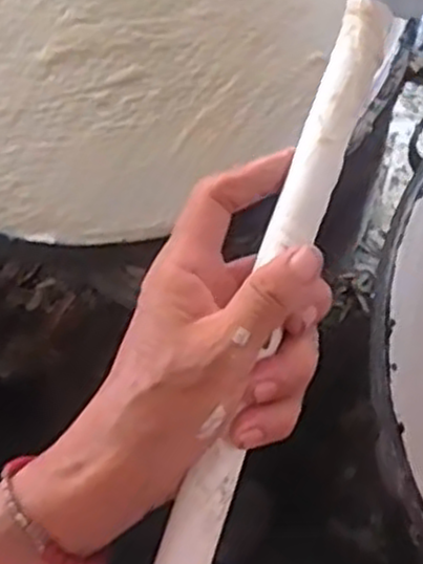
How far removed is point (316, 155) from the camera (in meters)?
0.325

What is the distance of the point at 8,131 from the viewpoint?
482 millimetres

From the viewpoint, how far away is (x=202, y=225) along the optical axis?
0.325 metres

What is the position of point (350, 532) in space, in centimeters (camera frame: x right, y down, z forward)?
(20.5, 35.9, 117.4)

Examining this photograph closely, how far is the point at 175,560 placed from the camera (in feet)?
1.011

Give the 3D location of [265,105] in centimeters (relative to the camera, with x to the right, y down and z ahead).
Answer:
(3.3, -10.9, 46.7)

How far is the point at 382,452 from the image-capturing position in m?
0.439

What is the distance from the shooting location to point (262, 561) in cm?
117.0

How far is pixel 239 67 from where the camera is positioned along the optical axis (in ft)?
1.541

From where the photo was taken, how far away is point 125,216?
0.468 metres

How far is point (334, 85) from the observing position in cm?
33.0

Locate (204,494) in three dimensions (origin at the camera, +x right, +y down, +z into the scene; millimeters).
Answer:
(-1, 78, 310)
